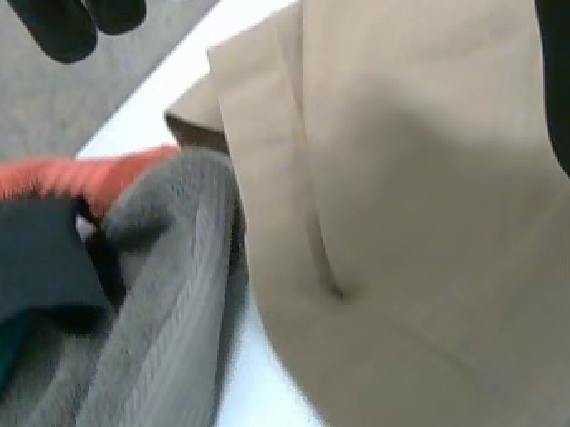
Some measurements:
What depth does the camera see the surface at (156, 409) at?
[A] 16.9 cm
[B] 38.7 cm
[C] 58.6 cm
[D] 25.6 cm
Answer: D
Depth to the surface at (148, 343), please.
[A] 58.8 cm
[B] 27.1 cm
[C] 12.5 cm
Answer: B
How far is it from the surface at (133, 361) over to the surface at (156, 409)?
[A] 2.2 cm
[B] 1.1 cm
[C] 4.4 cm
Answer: A
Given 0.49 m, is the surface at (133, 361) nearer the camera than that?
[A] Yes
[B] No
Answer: A
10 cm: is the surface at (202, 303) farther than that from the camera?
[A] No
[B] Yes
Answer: B
